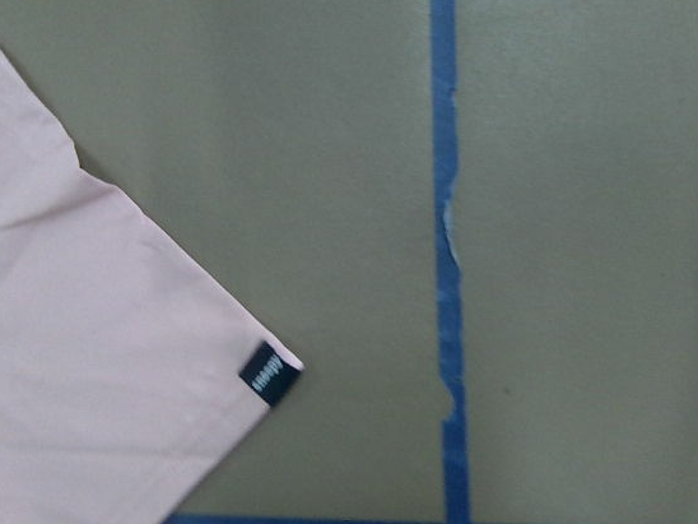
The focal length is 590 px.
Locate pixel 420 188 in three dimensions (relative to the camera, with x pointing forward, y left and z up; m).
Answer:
(0.240, -0.029, 0.030)

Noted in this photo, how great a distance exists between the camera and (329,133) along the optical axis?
24.6 centimetres

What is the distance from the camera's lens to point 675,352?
0.225m

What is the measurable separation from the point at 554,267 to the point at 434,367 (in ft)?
0.203

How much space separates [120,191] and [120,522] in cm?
14.4

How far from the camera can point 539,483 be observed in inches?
9.10

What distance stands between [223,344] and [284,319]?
29mm

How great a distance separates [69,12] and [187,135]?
0.081m

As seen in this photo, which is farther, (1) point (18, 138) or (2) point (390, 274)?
(1) point (18, 138)

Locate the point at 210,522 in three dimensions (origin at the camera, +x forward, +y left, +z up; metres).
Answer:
(0.249, 0.059, -0.111)

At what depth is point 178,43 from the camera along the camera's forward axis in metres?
0.256

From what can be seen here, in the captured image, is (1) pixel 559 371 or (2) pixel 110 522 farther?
(2) pixel 110 522

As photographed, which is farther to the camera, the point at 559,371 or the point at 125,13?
the point at 125,13

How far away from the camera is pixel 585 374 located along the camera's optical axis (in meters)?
0.230

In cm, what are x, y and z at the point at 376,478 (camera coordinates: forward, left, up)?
(24.0, -1.1, -8.8)

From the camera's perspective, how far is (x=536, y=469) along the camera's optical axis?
0.231 m

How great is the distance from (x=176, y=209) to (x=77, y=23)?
0.097 meters

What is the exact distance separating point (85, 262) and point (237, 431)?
3.95 inches

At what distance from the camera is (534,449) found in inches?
9.13

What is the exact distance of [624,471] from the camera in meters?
0.227

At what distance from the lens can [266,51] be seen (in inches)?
9.86
